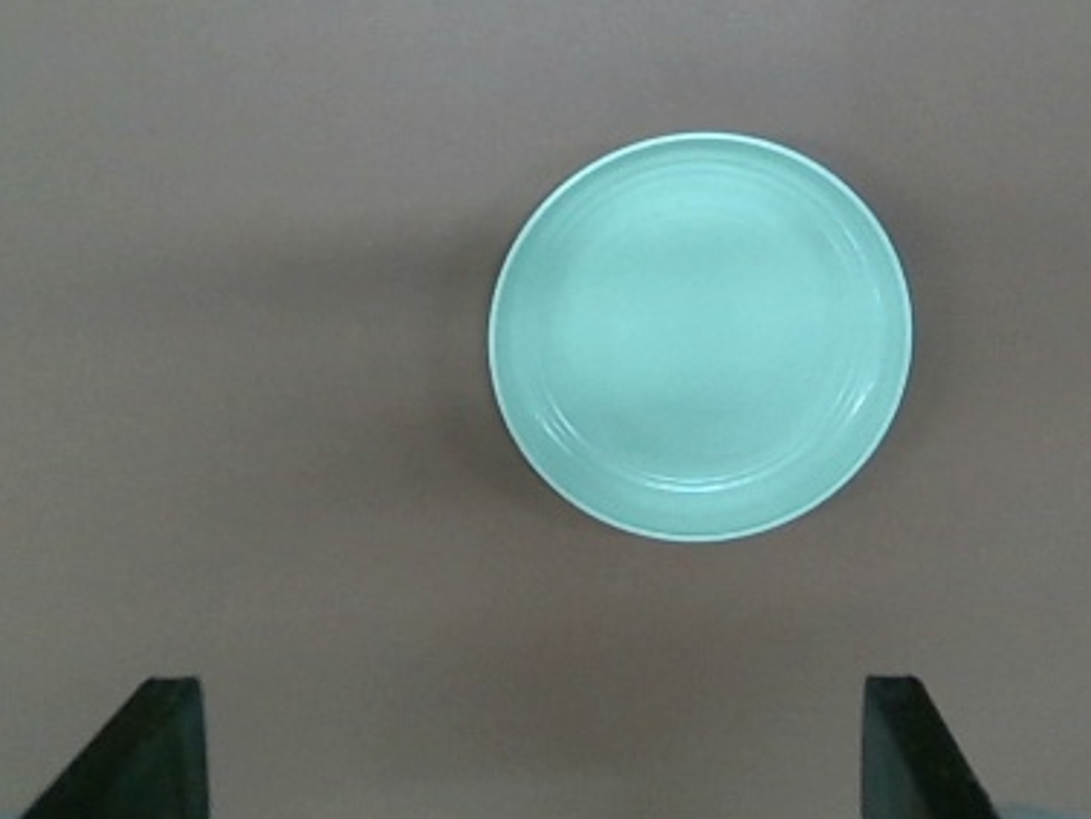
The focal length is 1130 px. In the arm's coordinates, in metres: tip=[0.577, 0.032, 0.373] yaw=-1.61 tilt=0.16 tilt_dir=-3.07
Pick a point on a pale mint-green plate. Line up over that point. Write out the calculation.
Pale mint-green plate: at (698, 311)
Going straight down, the gripper lands at: (570, 223)
Gap right in the image ≈ 0.060 m
Gap up in the image ≈ -0.045 m
Image right, in the arm's axes = (cos(yaw), sin(yaw)) = (cos(-1.61), sin(-1.61)) = (-0.039, -0.999)
Image up, in the arm's axes = (-sin(yaw), cos(yaw)) = (0.999, -0.039)
Move = gap right · image right + gap up · image up = 0.060 · (-0.039, -0.999) + (-0.045) · (0.999, -0.039) = (-0.047, -0.058) m
Target = tip + move = (0.577, 0.032) + (-0.047, -0.058) = (0.530, -0.026) m
Length of the move = √((-0.047)² + (-0.058)²) = 0.075 m
Lined up to begin with (within 0.02 m)? 0.075 ≥ 0.02, so no
